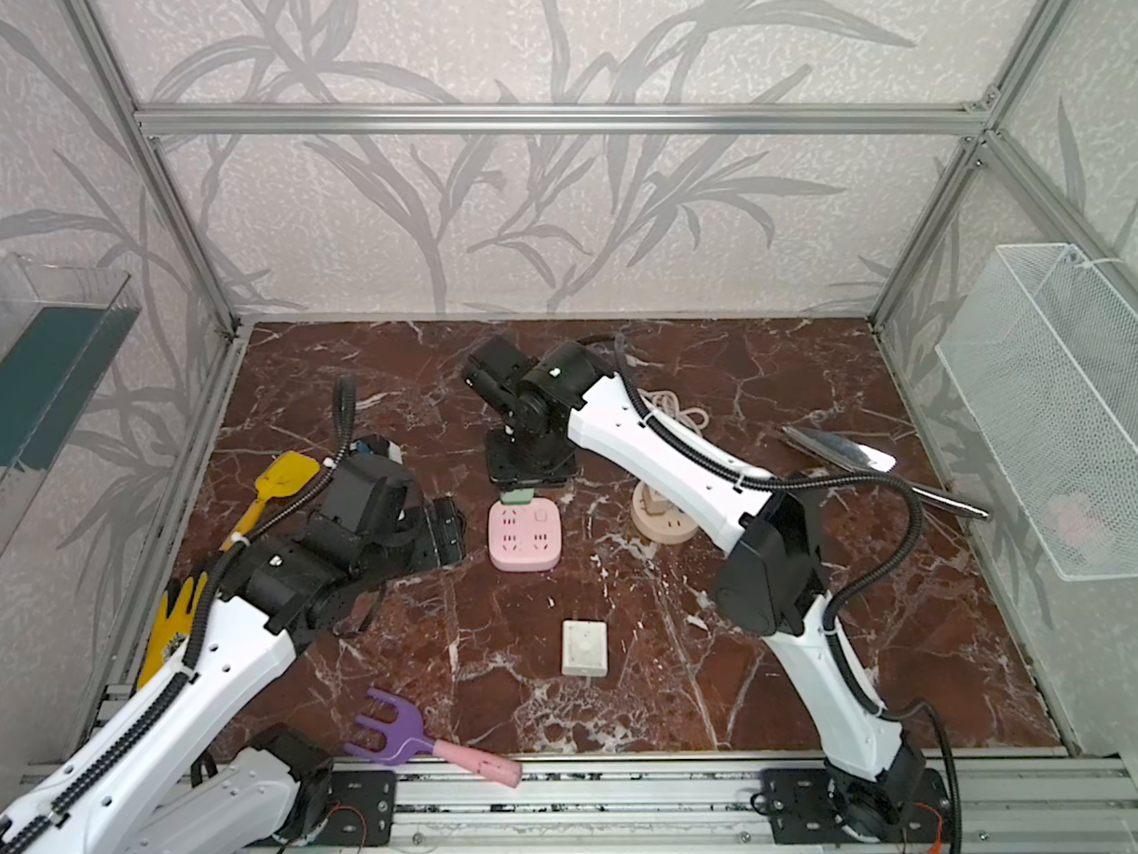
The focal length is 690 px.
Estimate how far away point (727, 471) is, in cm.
57.1
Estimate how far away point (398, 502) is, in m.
0.599
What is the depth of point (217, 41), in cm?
90.0
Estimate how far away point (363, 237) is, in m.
1.153
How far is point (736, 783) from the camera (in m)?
0.789
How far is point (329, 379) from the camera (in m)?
1.159
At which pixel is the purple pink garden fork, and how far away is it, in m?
(405, 742), 0.780 m
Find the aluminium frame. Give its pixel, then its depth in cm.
(1004, 804), 76.9 cm
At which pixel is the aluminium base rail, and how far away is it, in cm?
(1007, 810), 76.7 cm
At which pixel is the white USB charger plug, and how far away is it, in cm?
(583, 645), 84.4 cm
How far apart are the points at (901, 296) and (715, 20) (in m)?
0.614
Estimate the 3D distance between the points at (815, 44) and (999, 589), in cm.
79.3
